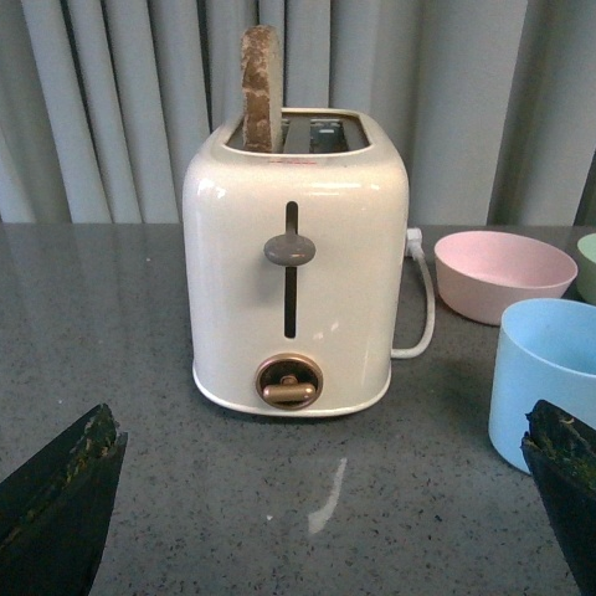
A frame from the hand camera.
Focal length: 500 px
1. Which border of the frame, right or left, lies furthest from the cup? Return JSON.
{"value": "left"}
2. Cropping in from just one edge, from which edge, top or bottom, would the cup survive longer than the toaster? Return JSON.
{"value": "top"}
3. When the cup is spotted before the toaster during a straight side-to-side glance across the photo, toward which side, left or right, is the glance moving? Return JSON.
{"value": "left"}
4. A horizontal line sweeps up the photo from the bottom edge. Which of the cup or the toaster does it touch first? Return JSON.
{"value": "the cup"}
